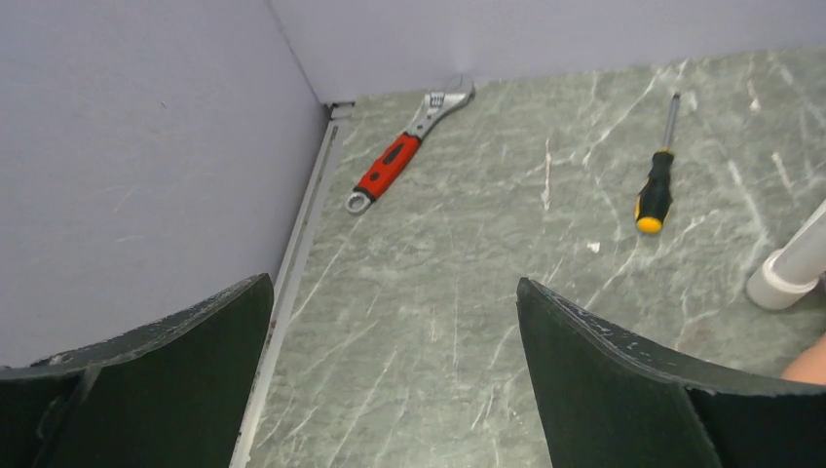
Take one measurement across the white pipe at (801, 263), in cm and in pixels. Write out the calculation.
Physical size ≈ 3.2 cm
Edge pixels: (784, 246), (817, 279)
Size in the image = √((817 - 784)² + (279 - 246)²) = 47 px
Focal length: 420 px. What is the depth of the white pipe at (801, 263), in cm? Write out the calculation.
Depth = focal length × physical size / size in the image = 420 × 3.2 / 47 = 28.6 cm
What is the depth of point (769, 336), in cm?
34.3
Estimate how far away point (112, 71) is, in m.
0.346
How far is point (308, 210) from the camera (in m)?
0.571
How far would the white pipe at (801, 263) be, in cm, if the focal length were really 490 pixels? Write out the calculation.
Depth = focal length × physical size / size in the image = 490 × 3.2 / 47 = 33.4 cm
